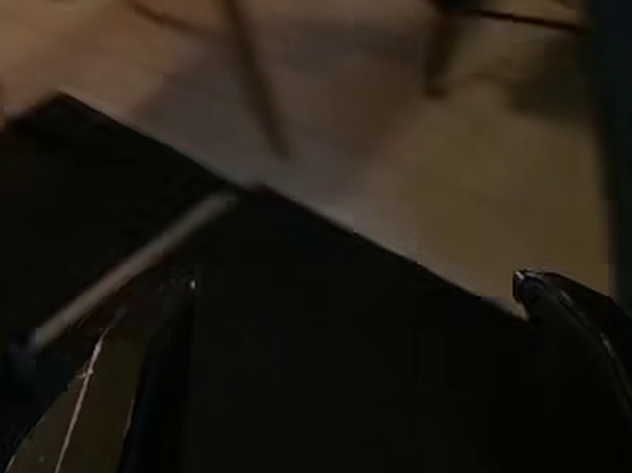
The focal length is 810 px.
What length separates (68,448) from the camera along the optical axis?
7.8 cm

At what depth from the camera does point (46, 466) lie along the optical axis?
0.077 meters

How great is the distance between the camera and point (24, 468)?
0.078 metres

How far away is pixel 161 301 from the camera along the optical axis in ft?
0.321

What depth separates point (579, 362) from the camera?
0.094 m

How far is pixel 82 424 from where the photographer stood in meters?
0.081
